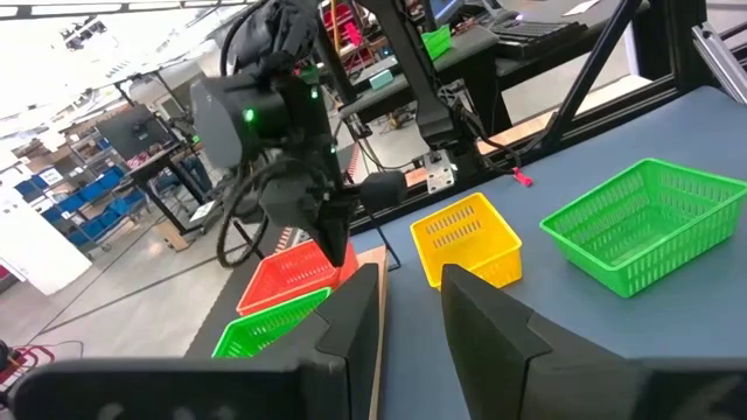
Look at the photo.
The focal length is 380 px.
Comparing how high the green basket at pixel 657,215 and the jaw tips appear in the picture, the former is higher.
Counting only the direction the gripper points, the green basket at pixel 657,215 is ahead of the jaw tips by 0.309 m.
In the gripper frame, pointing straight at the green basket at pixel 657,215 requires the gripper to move down.
